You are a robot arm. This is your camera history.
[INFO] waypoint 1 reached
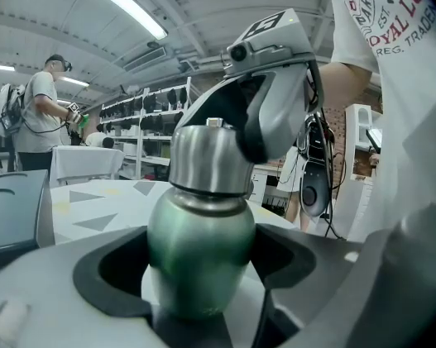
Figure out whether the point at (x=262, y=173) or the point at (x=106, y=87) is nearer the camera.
point at (x=262, y=173)
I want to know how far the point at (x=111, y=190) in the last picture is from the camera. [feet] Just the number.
0.9
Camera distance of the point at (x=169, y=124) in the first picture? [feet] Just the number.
6.9
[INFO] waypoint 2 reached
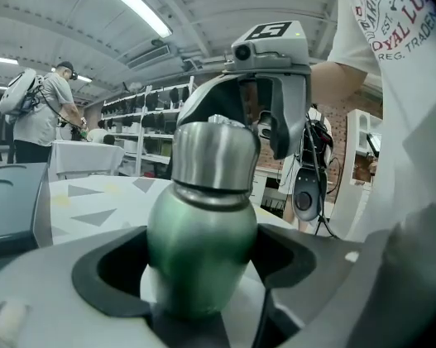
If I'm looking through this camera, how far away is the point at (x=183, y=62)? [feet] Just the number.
6.2
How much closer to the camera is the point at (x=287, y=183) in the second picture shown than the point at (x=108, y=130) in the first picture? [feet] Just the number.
3.6
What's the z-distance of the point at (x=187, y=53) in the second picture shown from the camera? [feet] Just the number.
5.9
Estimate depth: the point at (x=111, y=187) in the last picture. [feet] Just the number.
0.9
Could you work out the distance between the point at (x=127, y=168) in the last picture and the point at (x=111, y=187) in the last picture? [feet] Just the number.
8.6
